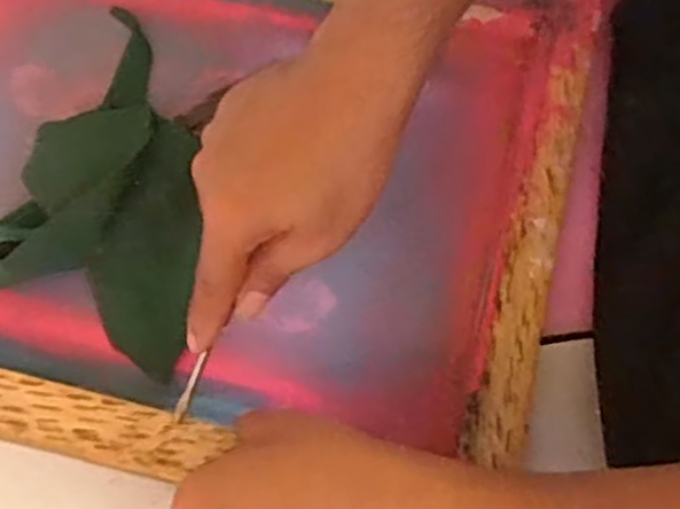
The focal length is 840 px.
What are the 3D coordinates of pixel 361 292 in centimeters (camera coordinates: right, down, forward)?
(1.3, 2.4, 51.8)

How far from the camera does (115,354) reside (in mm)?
490

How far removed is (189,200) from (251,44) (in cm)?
12.9

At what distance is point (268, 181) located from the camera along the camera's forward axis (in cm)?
37.3

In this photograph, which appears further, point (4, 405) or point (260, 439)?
point (4, 405)

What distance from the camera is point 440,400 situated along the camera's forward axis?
473 millimetres

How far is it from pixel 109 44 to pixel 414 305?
268 millimetres

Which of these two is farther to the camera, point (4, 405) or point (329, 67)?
point (4, 405)

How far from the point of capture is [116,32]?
563mm

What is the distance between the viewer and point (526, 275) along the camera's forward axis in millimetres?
491

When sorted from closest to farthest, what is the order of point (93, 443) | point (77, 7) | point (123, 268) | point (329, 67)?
point (329, 67) → point (93, 443) → point (123, 268) → point (77, 7)

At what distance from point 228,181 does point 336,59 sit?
0.072 m

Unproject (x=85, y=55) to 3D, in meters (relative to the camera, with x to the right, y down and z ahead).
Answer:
(-0.169, -0.131, 0.556)

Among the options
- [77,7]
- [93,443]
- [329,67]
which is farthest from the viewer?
[77,7]

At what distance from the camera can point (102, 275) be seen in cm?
48.9

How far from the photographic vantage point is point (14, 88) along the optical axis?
540 millimetres

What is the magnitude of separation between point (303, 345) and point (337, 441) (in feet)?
0.478

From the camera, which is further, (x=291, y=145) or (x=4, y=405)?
(x=4, y=405)

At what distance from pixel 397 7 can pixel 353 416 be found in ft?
0.753

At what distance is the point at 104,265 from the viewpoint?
49.0 centimetres

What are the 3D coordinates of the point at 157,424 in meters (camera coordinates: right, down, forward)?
(-0.100, 0.093, 0.448)

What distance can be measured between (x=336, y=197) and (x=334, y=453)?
0.113 metres

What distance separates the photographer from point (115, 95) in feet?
1.784
